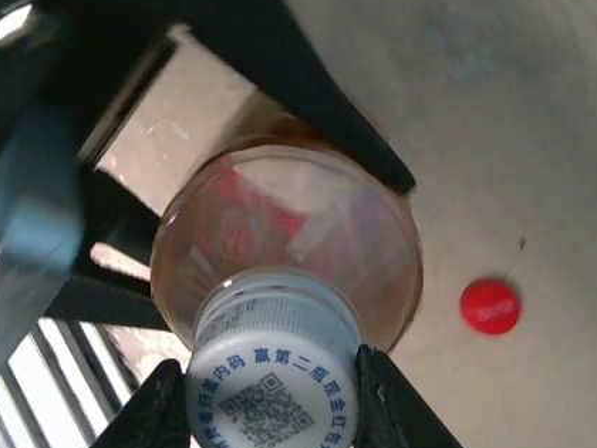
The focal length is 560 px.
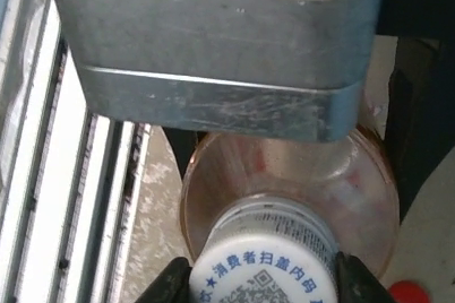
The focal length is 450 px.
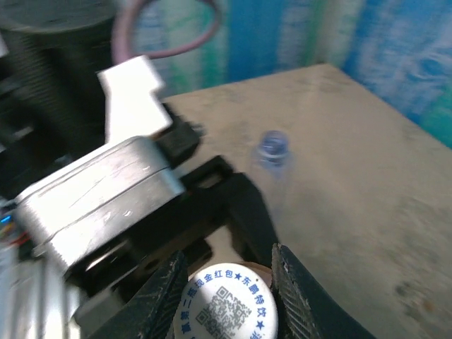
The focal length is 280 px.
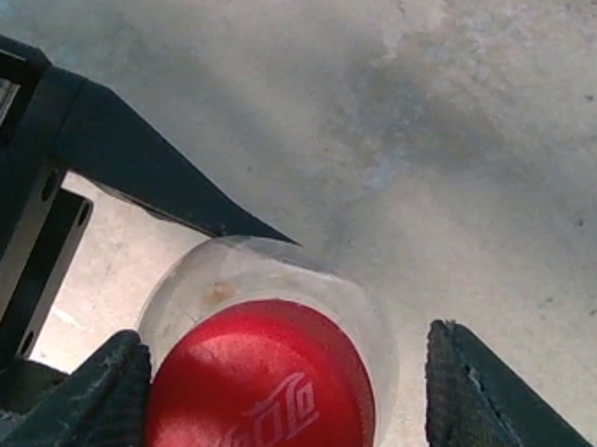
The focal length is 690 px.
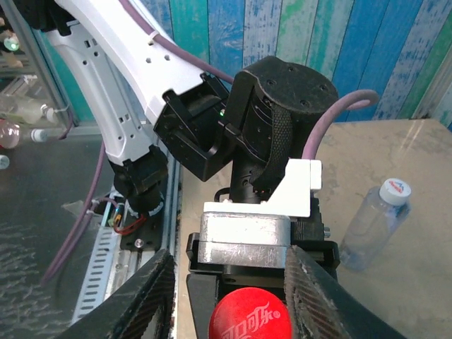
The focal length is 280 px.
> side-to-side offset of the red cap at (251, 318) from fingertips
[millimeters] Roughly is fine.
Right by 7mm
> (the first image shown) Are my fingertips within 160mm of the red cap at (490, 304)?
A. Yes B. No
B
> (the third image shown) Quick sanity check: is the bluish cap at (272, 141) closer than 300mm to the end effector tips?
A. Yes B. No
A
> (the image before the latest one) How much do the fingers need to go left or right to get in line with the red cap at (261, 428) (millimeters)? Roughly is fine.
Left by 4mm
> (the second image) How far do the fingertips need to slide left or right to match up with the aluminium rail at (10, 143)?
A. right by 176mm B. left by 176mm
B
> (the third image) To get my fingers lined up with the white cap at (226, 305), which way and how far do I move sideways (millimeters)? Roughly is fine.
Left by 1mm
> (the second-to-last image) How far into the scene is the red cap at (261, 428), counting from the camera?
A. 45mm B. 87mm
B
